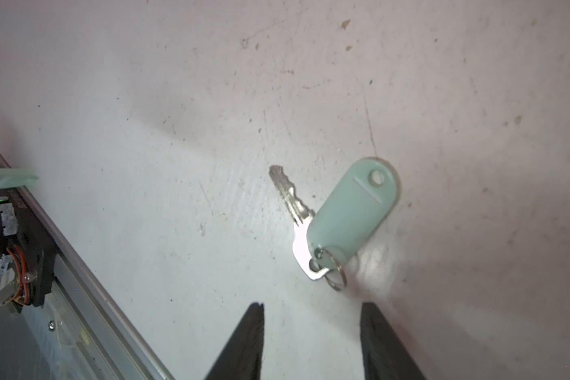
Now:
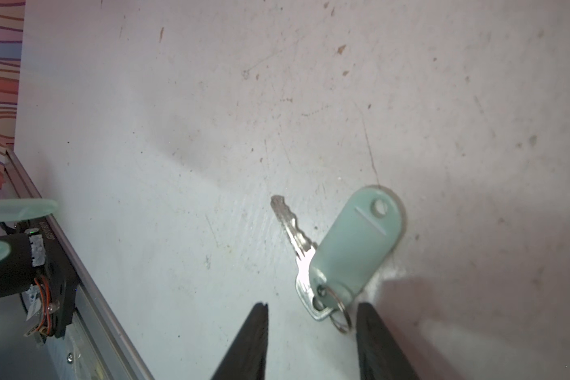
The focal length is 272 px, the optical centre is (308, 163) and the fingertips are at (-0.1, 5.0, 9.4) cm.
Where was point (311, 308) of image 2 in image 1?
[307, 270]
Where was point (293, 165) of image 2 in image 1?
[292, 137]
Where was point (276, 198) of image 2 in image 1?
[274, 168]
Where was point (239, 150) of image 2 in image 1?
[236, 120]
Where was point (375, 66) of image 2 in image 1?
[378, 42]
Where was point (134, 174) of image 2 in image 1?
[119, 142]
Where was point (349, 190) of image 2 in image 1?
[347, 161]
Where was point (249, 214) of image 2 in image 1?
[246, 183]
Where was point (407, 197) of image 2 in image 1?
[403, 169]
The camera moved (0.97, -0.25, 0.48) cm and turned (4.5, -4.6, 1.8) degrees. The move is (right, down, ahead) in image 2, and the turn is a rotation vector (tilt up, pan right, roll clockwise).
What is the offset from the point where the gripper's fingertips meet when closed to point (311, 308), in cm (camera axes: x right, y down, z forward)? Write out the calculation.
In image 1: (307, 270)
Lens distortion: small
Corrected for the turn = (307, 270) rotated by (-4.5, 4.6, -1.8) degrees = (333, 296)
Shift in x = 333 - 311 = 22 px
Pixels from centre = 333 - 308 = 25 px
Depth = (focal length * move right - pixels from centre * move ahead) / shift = (272 * 0.97 - 25 * 0.48) / 22 = (263.84 - 12) / 22 = 251.84 / 22 = 11.4 cm
Right of the camera ≈ 0.1 cm
Down from the camera ≈ 5.7 cm
Offset = (right, down, depth) - fingertips = (0.1, 5.7, 11.4) - (-0.1, 5.0, 9.4) = (0.2, 0.7, 2.0) cm
Would closing now pinch that exact spot? no
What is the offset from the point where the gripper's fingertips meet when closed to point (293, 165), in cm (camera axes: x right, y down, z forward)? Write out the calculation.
In image 1: (292, 137)
Lens distortion: small
Corrected for the turn = (292, 137) rotated by (-4.5, 4.6, -1.8) degrees = (313, 159)
Shift in x = 313 - 293 = 20 px
Pixels from centre = 313 - 308 = 5 px
Depth = (focal length * move right - pixels from centre * move ahead) / shift = (272 * 0.97 - 5 * 0.48) / 20 = (263.84 - 2.4) / 20 = 261.44 / 20 = 13.1 cm
Right of the camera = (x - centre x) * depth / focal length = (293 - 308) * 13.1 / 272 = -0.7 cm
Down from the camera = (y - centre y) * depth / focal length = (165 - 163) * 13.1 / 272 = 0.1 cm
Offset = (right, down, depth) - fingertips = (-0.7, 0.1, 13.1) - (-0.1, 5.0, 9.4) = (-0.6, -4.9, 3.7) cm
Would closing now pinch that exact spot? no
